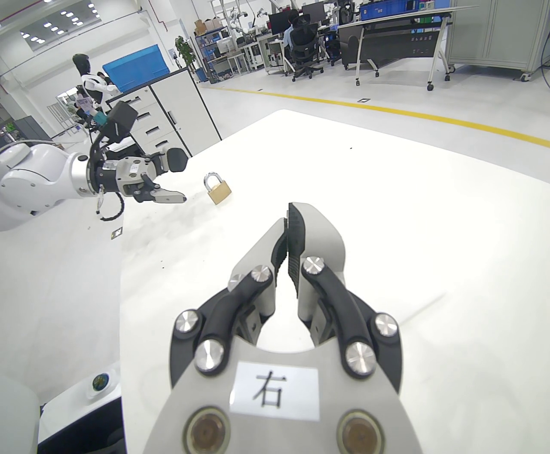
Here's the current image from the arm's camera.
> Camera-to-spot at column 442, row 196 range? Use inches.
10.9 inches.
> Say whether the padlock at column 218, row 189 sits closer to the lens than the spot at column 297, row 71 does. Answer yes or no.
Yes.
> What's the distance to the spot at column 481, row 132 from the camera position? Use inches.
55.3 inches.
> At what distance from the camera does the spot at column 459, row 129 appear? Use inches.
59.3 inches.
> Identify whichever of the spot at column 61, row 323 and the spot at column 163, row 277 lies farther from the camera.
The spot at column 61, row 323.
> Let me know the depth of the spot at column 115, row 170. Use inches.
13.5 inches.
